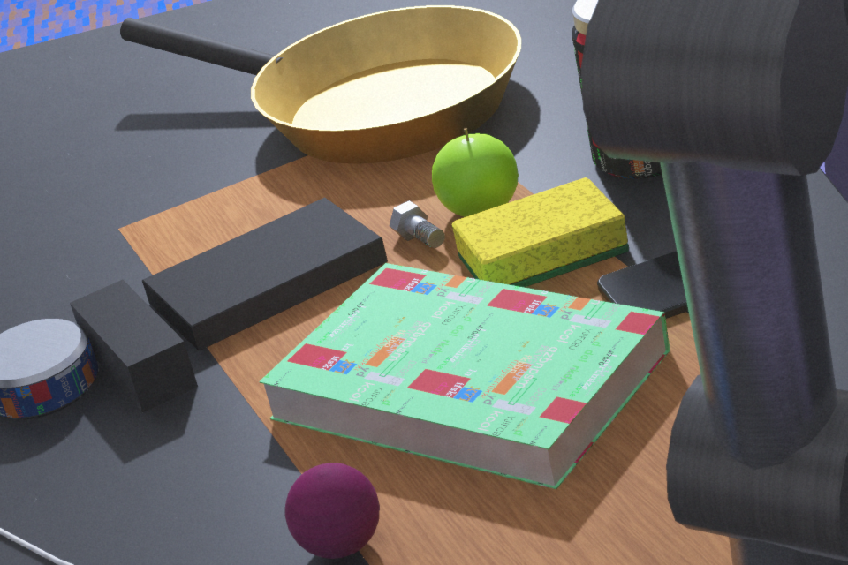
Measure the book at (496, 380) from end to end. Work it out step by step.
Real span ≈ 23.2 cm
Opposite edges: (297, 345), (626, 403)
Span in pixels = √((626 - 297)² + (403 - 345)²) = 334 px
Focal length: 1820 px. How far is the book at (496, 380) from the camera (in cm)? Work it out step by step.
Distance = focal length × real span / span in pixels = 1820 × 23.2 / 334 = 126.4 cm
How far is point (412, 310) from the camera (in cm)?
126.1
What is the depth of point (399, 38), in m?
1.687
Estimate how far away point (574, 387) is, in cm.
114.6
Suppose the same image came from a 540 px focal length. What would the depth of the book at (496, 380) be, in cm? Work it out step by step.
Distance = focal length × real span / span in pixels = 540 × 23.2 / 334 = 37.5 cm
